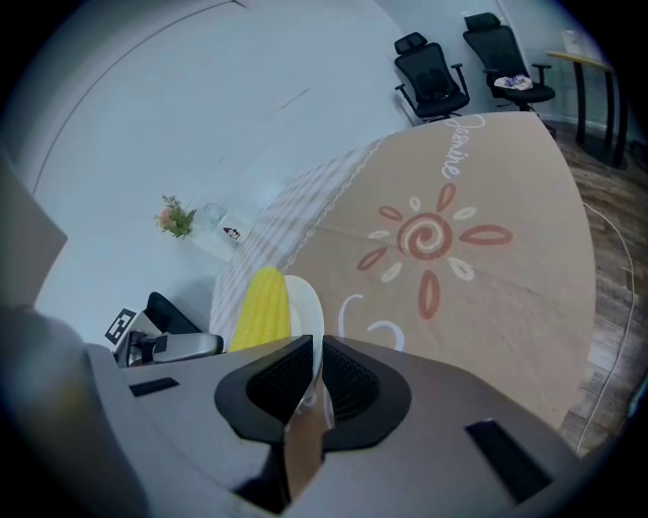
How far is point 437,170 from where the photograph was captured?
0.115 meters

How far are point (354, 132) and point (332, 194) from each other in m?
1.007

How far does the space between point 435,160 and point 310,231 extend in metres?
0.182

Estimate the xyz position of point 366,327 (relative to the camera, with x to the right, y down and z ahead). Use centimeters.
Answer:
(3.0, 4.4, 9.4)

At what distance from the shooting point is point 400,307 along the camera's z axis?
86mm

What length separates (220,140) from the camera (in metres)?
0.514

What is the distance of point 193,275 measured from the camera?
0.615m

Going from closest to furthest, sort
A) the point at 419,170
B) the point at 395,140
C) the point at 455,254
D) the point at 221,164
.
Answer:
the point at 455,254 < the point at 419,170 < the point at 395,140 < the point at 221,164

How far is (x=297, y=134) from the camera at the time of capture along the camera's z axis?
2.234 ft

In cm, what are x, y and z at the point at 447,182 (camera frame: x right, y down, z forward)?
(11.1, -7.0, 10.3)

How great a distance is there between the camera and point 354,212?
0.561 ft

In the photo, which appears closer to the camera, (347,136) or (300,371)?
(300,371)

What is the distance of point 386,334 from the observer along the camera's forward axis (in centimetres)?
8.3

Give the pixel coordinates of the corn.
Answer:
(261, 304)

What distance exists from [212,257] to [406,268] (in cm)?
79.8

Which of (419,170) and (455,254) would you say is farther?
(419,170)

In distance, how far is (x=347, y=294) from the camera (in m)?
0.118

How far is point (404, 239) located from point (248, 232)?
0.622 meters
